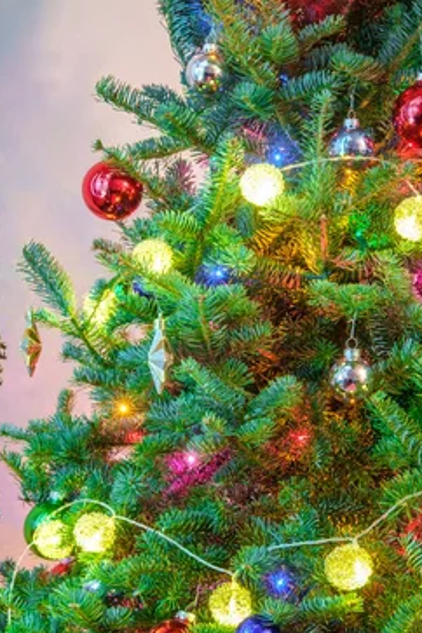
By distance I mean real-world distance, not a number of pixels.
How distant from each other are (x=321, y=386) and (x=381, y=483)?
0.47 ft

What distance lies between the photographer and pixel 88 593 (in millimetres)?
1577

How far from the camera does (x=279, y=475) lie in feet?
5.42

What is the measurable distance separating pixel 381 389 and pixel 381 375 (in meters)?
0.02

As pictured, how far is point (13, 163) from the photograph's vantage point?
2.45m

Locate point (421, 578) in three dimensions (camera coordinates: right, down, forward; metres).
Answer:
(0.25, 0.31, 1.54)

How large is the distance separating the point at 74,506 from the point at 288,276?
0.43 m

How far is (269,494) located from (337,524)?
0.30ft

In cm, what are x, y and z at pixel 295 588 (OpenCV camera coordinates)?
(10, 34, 160)

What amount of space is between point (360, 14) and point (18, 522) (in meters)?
1.18

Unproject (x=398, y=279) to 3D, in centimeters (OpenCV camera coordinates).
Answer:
(22, -4, 157)

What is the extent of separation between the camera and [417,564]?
1.51m

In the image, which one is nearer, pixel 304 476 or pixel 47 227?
pixel 304 476

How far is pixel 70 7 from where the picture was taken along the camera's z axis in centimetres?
245

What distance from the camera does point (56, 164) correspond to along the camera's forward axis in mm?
2454

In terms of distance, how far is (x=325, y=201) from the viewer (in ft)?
5.14

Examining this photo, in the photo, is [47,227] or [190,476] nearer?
[190,476]

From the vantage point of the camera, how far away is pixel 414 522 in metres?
1.58

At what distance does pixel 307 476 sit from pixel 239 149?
0.42m

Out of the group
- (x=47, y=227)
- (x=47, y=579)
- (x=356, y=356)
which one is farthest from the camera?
(x=47, y=227)

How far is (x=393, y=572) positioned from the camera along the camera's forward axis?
1574 mm

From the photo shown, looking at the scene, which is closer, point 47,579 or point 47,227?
point 47,579

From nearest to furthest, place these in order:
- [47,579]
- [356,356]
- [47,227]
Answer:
[356,356], [47,579], [47,227]
